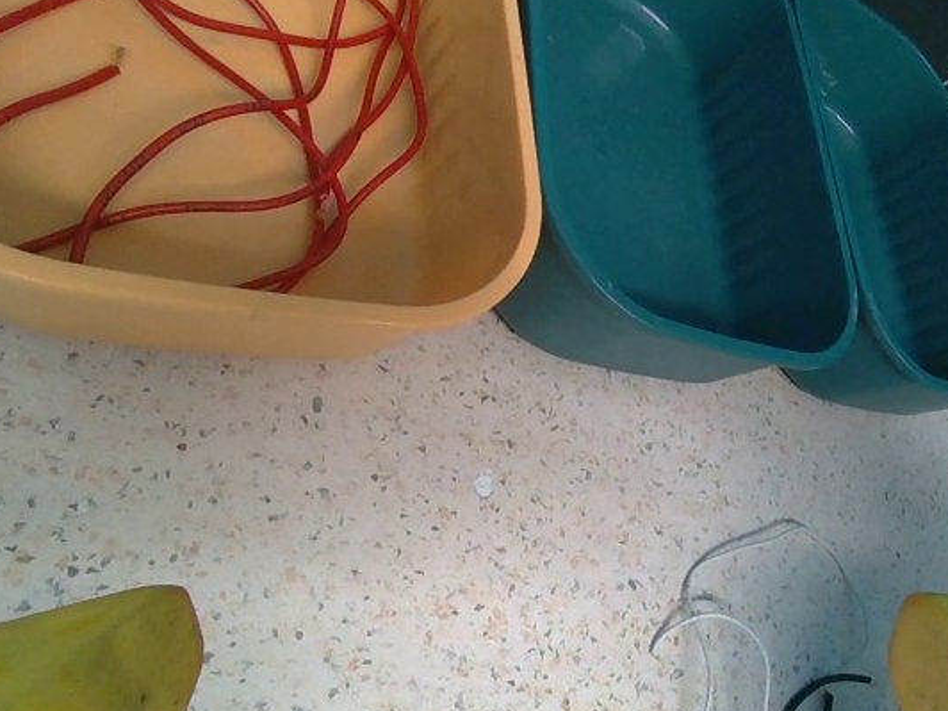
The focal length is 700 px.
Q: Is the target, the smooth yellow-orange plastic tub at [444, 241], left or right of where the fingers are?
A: Left.
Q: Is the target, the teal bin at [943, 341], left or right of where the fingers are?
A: Right.
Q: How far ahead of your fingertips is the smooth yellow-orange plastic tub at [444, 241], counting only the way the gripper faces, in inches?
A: 6.5 in.
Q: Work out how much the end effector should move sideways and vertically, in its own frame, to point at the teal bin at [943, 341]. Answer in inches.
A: Right 9.5 in; down 3.9 in.
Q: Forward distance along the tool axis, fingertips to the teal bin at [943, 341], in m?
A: 0.318 m.
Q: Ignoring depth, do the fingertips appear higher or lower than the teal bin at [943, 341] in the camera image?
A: Lower.
